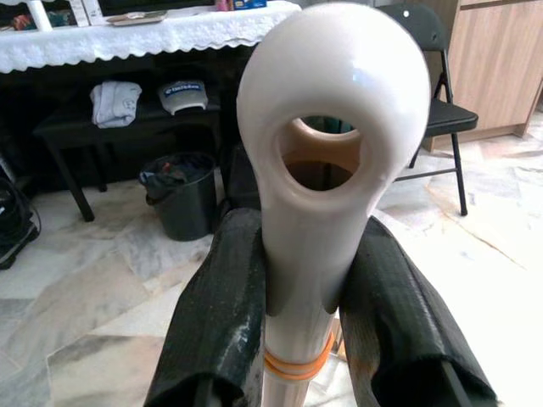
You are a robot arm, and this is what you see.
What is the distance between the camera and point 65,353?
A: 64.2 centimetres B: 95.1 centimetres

B

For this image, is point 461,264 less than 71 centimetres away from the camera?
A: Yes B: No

B

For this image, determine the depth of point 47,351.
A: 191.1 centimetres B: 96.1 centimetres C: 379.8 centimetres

B

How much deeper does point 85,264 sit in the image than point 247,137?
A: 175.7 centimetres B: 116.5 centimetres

B

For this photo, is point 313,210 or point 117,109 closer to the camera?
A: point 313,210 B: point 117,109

A

